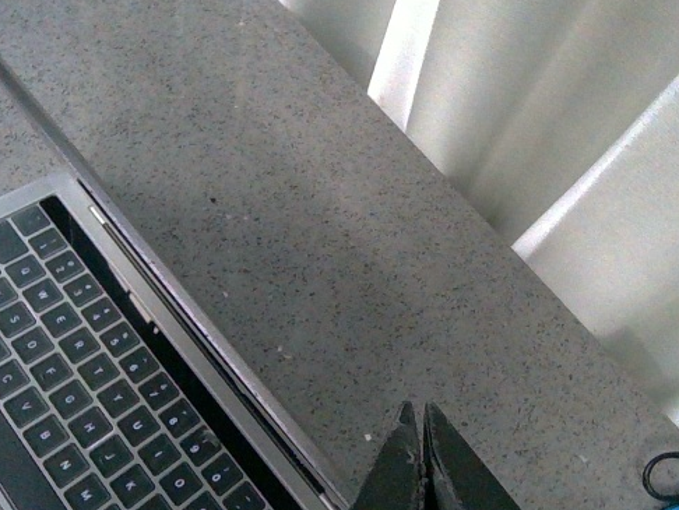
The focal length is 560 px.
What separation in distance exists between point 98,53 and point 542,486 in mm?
437

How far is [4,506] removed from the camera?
0.861ft

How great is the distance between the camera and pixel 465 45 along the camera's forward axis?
36.0 centimetres

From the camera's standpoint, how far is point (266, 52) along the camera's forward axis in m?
0.471

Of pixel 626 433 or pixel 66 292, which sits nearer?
pixel 66 292

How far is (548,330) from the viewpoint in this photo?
386mm

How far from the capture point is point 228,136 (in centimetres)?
41.8

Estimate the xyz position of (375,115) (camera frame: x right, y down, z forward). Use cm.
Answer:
(2.9, -11.3, 45.8)

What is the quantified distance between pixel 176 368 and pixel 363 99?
10.57 inches

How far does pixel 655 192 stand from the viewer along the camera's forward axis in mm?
297

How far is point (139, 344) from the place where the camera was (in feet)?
1.035

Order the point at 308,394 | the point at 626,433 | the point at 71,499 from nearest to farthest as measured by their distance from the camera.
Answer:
1. the point at 71,499
2. the point at 308,394
3. the point at 626,433

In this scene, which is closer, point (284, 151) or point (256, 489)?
point (256, 489)

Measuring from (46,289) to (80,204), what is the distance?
0.061 meters

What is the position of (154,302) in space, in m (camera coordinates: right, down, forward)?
(-0.109, 0.028, 0.329)

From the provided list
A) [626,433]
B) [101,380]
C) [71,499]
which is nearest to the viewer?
[71,499]

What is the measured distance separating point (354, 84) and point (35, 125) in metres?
0.240

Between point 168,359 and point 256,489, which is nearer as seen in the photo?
point 256,489

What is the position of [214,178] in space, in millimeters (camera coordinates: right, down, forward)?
(-87, -53, 396)

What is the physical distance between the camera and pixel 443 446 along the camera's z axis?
83 millimetres

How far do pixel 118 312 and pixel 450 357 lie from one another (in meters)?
0.207

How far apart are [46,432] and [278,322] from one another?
139 millimetres

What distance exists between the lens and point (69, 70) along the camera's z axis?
0.420m
